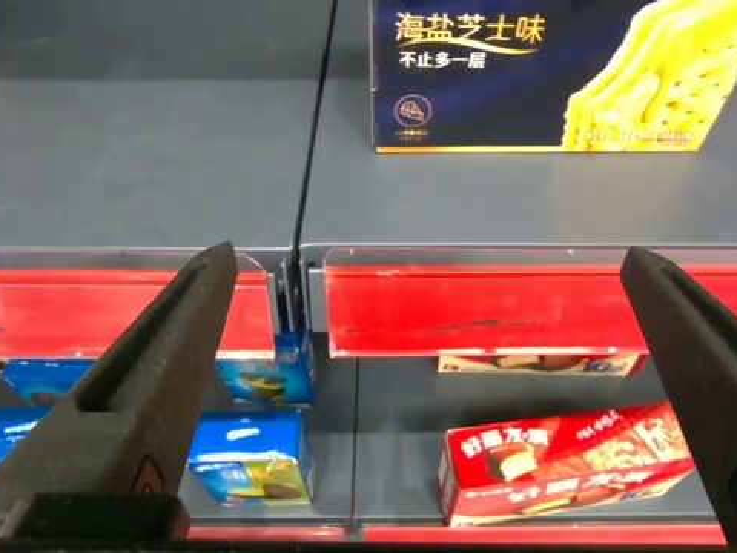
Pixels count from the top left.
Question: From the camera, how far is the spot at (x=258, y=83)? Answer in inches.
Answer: 11.6 in

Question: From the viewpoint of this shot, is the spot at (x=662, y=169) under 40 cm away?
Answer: yep

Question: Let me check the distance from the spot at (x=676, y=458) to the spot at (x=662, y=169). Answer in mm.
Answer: 347 mm

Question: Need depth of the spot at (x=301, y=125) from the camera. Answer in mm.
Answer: 270 mm

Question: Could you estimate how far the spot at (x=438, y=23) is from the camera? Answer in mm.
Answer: 204 mm

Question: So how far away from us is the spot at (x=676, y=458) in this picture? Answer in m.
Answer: 0.456 m

